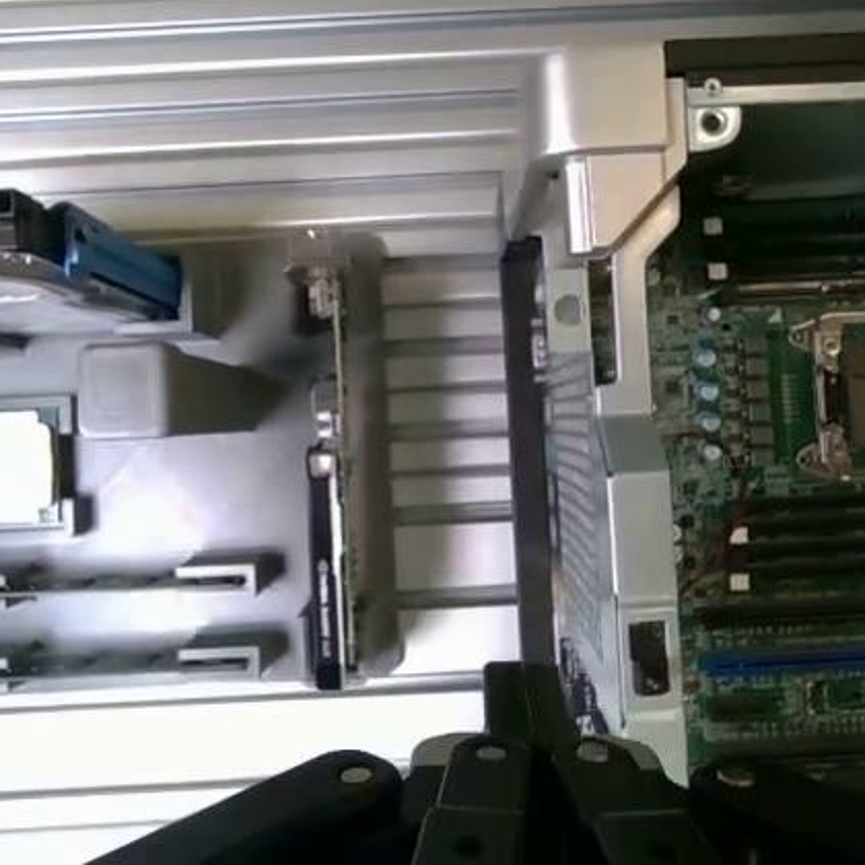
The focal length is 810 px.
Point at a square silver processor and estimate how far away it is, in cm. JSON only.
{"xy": [13, 464], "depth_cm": 36.6}
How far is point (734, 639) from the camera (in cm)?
36.5
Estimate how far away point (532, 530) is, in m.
0.372
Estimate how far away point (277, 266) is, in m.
0.388
